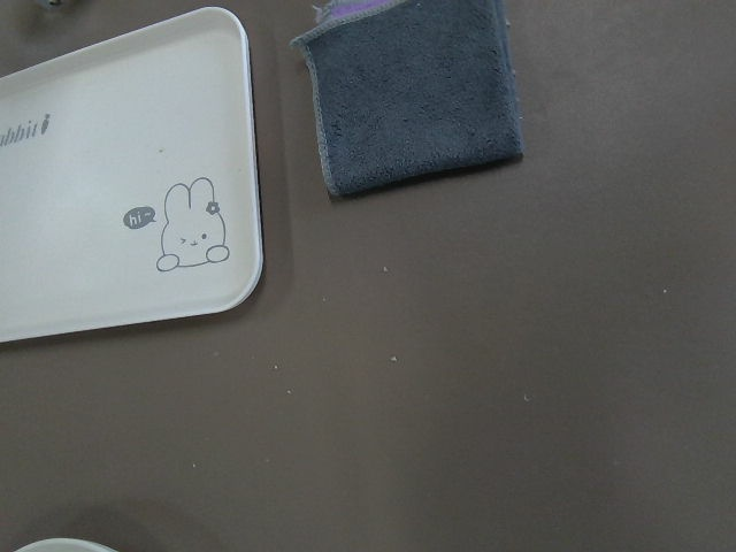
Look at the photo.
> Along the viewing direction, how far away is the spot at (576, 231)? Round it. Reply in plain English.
Roughly 30 centimetres.
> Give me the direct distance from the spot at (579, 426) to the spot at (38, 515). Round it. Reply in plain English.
I get 39 centimetres.
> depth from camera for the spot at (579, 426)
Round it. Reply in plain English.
Estimated at 28 centimetres.
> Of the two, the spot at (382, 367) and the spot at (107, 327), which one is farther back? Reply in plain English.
The spot at (107, 327) is further.
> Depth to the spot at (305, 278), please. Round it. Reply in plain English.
Depth: 35 centimetres.
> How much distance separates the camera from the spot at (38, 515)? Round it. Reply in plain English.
It's roughly 39 centimetres from the lens.
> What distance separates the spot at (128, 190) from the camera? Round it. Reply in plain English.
Roughly 40 centimetres from the viewpoint.
